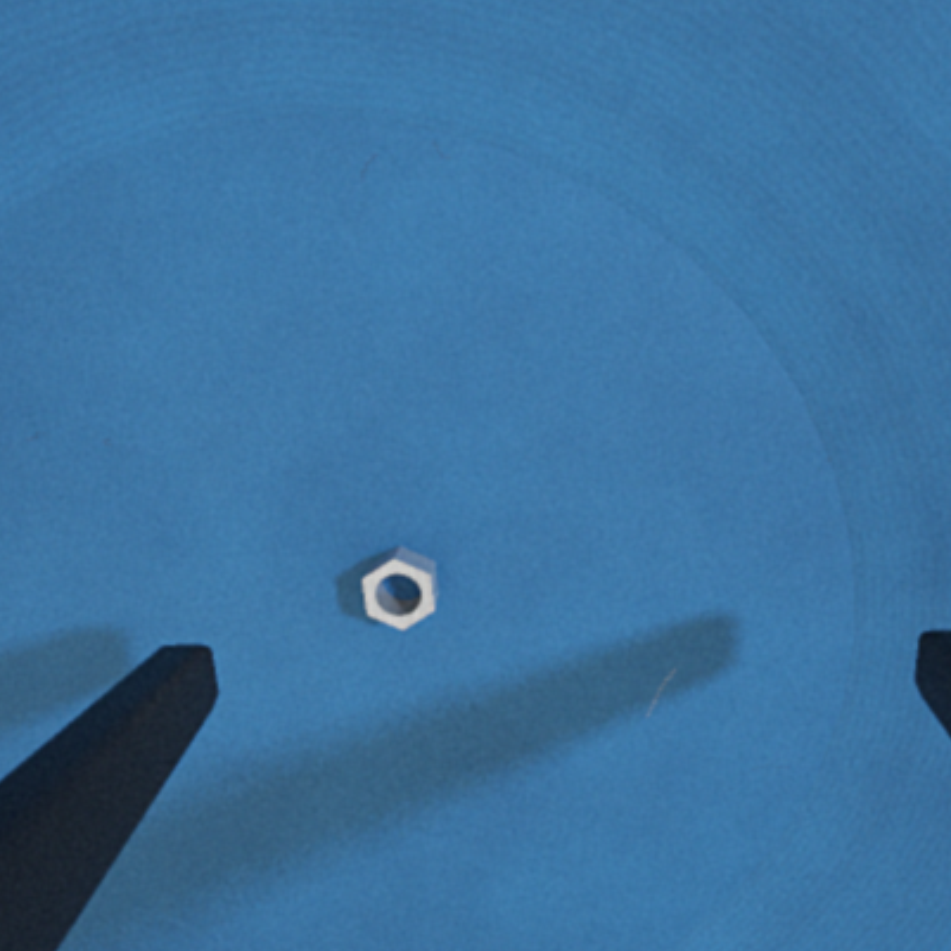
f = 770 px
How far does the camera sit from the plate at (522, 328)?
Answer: Estimated at 107 mm.
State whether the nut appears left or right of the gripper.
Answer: Left.
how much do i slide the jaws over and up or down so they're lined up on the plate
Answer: Needs 6 mm left and 40 mm up to point at the plate.
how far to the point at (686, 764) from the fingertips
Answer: About 42 mm.
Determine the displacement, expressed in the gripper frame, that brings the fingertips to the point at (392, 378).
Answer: Move 24 mm left, 33 mm up and 20 mm forward.
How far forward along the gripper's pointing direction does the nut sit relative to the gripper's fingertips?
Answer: Something like 18 mm.
